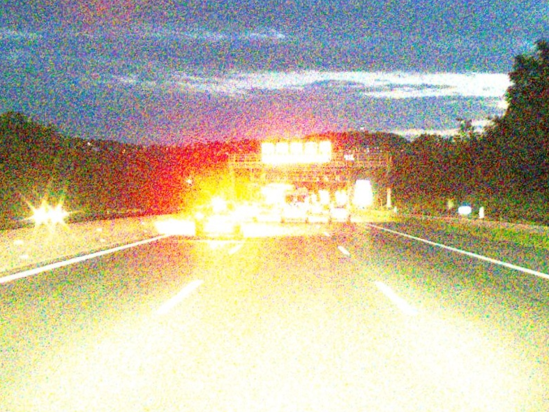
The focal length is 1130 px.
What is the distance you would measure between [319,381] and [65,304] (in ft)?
24.7

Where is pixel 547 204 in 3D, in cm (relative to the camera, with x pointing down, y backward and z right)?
(-6, -6305, 1543)

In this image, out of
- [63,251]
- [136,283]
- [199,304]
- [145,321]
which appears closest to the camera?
[145,321]

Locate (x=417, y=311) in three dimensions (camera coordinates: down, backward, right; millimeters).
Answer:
(1420, -15892, 2029)

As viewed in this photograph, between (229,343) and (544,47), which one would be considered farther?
(544,47)

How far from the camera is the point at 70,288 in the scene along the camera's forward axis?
19.2 m

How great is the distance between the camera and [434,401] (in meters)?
8.70

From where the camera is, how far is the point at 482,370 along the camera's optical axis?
33.8ft

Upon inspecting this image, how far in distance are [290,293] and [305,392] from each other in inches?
375

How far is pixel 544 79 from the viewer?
6277cm

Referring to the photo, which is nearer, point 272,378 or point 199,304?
point 272,378

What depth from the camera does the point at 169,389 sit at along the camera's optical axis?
30.4ft

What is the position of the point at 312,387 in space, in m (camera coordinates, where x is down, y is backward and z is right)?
(1.43, -9.32, 0.32)

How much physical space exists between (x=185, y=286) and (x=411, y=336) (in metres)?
7.59

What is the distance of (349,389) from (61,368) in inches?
107

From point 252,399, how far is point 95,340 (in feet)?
13.2

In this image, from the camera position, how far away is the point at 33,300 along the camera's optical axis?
17.1 m

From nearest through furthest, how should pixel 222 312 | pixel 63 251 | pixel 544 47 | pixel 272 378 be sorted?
pixel 272 378
pixel 222 312
pixel 63 251
pixel 544 47

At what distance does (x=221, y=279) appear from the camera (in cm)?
2199

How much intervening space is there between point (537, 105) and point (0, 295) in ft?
167

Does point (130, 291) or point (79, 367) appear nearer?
point (79, 367)

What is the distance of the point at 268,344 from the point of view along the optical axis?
12124 mm

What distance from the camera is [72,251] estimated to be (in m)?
30.2
